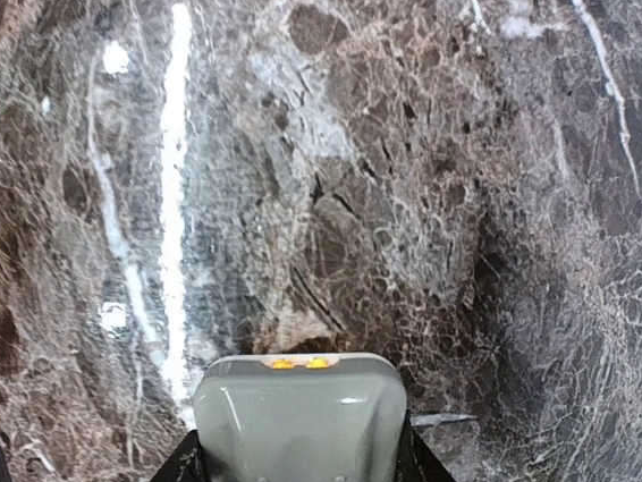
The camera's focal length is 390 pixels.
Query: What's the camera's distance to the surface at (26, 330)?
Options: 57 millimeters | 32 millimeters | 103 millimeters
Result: 103 millimeters
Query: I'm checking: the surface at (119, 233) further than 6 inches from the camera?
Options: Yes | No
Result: No
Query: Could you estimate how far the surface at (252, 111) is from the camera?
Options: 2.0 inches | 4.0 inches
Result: 4.0 inches
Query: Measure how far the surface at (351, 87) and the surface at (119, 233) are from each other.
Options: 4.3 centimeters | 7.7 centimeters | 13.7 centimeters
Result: 7.7 centimeters
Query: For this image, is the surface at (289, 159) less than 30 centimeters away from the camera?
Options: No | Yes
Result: Yes
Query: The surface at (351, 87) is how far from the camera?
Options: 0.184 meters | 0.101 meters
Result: 0.101 meters
